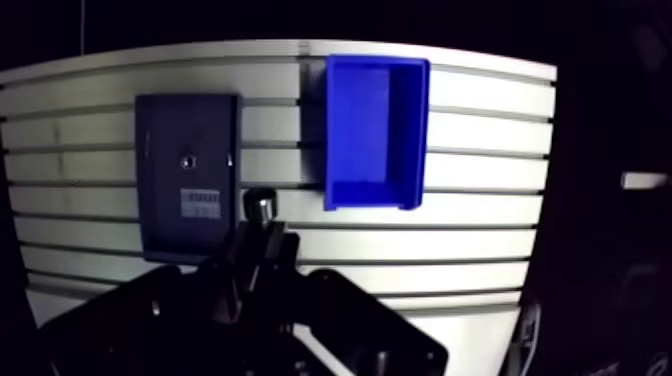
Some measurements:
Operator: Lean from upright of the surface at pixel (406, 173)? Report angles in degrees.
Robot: 8
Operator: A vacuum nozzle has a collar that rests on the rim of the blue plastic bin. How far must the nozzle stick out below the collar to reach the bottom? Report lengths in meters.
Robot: 0.072
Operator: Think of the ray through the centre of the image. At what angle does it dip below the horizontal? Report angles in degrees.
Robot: 75
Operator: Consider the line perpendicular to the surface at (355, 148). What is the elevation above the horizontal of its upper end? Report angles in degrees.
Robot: 89
